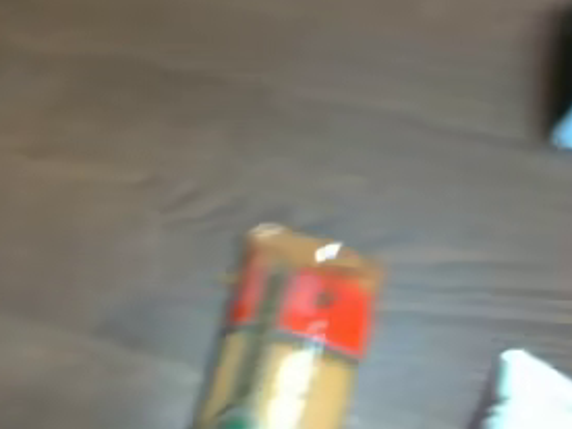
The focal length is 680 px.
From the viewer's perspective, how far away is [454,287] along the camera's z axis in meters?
0.479

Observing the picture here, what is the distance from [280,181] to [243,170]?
0.027m

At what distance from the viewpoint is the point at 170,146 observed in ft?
1.570

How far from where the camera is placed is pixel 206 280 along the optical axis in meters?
0.449

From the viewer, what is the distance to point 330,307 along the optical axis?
420mm

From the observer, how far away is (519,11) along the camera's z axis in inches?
22.38

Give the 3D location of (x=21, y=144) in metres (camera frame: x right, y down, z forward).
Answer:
(-0.187, -0.051, 0.459)

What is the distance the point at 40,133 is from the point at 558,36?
0.396 meters

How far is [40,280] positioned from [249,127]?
0.184 metres

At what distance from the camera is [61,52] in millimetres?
490

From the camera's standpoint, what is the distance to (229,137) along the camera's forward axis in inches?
19.24

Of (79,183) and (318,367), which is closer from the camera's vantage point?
(318,367)

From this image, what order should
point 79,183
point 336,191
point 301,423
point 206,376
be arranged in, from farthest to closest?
point 336,191 → point 79,183 → point 206,376 → point 301,423

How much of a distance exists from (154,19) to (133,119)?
0.085m

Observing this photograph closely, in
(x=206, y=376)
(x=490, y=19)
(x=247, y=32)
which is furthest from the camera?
(x=490, y=19)

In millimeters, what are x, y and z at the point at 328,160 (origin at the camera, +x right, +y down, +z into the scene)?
(27, -37, 496)

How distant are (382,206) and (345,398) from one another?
5.59 inches

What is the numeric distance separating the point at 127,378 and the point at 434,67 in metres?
0.321

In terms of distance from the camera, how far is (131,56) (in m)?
0.498

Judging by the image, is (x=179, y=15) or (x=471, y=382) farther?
(x=179, y=15)

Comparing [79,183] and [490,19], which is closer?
[79,183]

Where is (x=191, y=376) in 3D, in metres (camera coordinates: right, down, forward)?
(-0.061, 0.104, 0.425)

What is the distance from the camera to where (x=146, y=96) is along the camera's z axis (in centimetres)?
48.9
